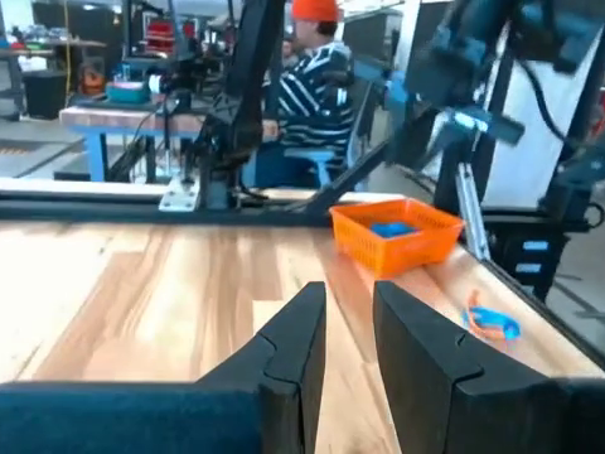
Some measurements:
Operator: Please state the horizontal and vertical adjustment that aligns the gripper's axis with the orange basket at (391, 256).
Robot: Go 7.7 cm to the right and 13.9 cm down.
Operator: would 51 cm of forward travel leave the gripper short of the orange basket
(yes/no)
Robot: No
